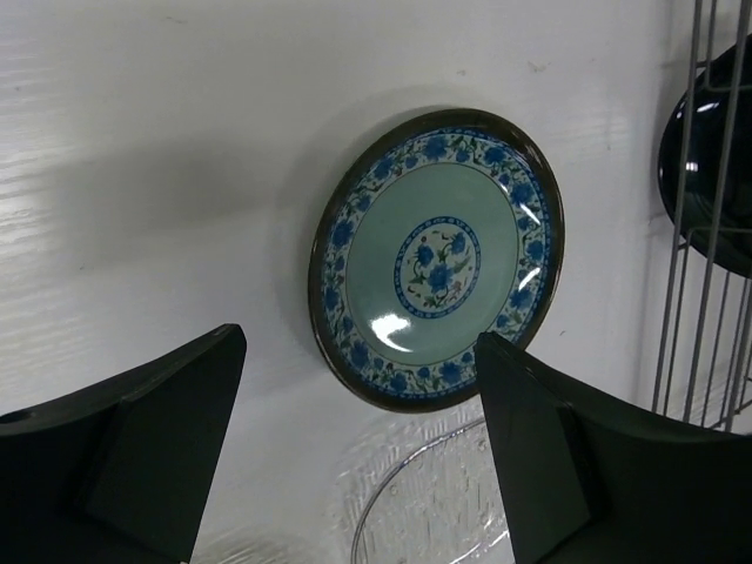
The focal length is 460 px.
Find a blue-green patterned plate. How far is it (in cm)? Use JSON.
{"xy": [440, 241], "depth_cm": 23.6}
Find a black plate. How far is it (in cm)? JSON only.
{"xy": [711, 105], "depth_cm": 26.4}
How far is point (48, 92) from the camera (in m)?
0.149
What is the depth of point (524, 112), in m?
0.241
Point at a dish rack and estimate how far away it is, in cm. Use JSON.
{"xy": [709, 390], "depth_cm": 42.1}
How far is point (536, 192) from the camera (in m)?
0.246
